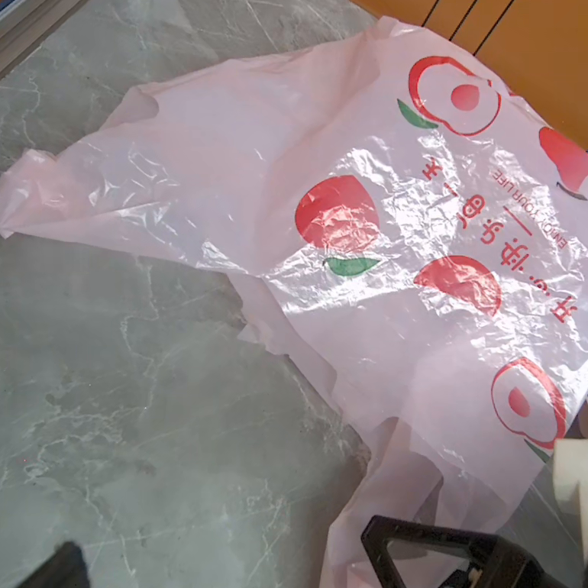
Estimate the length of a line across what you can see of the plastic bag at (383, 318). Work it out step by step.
Real size ~ 33.7 cm
Edges: (213, 66), (513, 509)
Size in pixels = sqrt((513 - 213)**2 + (509 - 66)**2) = 535 px
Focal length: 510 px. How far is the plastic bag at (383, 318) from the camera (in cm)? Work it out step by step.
Depth = focal length * real size / size in pixels = 510 * 33.7 / 535 = 32.1 cm
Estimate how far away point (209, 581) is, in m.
0.279
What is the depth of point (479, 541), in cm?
23.3
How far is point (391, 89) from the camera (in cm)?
34.1
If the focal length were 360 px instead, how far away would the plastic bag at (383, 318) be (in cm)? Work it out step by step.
Depth = focal length * real size / size in pixels = 360 * 33.7 / 535 = 22.7 cm
